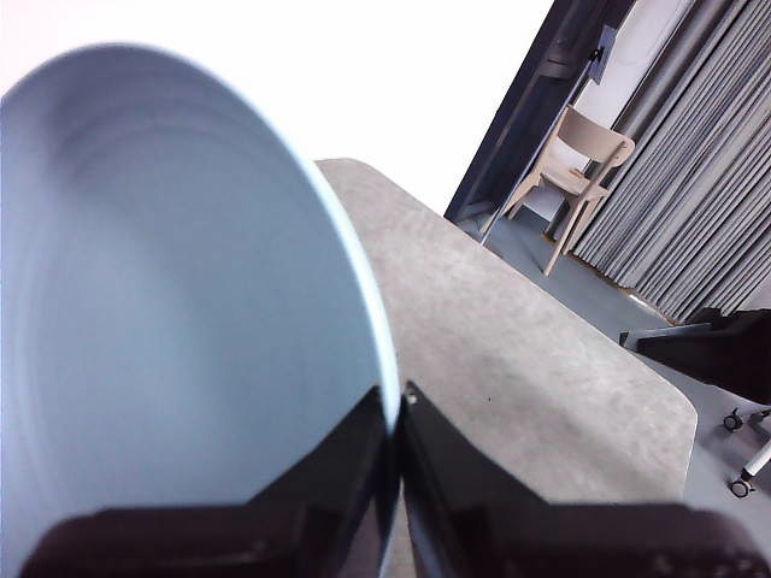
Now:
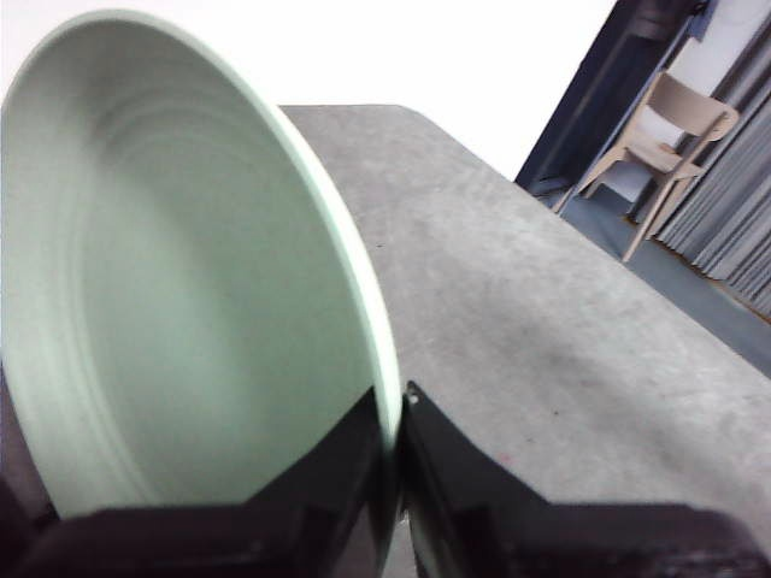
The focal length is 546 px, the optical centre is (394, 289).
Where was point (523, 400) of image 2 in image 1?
[465, 390]
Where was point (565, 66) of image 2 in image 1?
[483, 115]
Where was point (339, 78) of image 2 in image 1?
[300, 139]
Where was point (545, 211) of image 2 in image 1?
[474, 242]
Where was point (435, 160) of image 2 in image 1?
[383, 204]
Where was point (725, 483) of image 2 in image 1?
[612, 442]
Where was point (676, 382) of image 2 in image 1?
[577, 373]
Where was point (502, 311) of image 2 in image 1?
[446, 326]
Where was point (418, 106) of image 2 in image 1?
[364, 156]
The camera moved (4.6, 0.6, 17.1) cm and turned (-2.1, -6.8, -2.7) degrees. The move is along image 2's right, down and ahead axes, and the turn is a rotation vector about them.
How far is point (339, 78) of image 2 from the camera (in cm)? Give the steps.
In image 1: (300, 139)
Lens distortion: small
Corrected for the turn = (300, 139) rotated by (2.1, 6.8, 2.7) degrees = (373, 117)
Parallax in y = 117 - 78 = 39 px
Pixels from centre = 117 - 289 = -172 px
Depth = (focal length × move down - pixels from centre × move ahead) / parallax = (546 × 0.6 - (-172) × 17.1) / 39 = (327.6 - (-2941.2)) / 39 = 3268.8 / 39 = 83.8 cm
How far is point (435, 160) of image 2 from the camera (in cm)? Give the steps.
In image 1: (383, 204)
Lens distortion: small
Corrected for the turn = (383, 204) rotated by (2.1, 6.8, 2.7) degrees = (453, 184)
Parallax in y = 184 - 160 = 24 px
Pixels from centre = 184 - 289 = -105 px
Depth = (focal length × move down - pixels from centre × move ahead) / parallax = (546 × 0.6 - (-105) × 17.1) / 24 = (327.6 - (-1795.5)) / 24 = 2123.1 / 24 = 88.5 cm
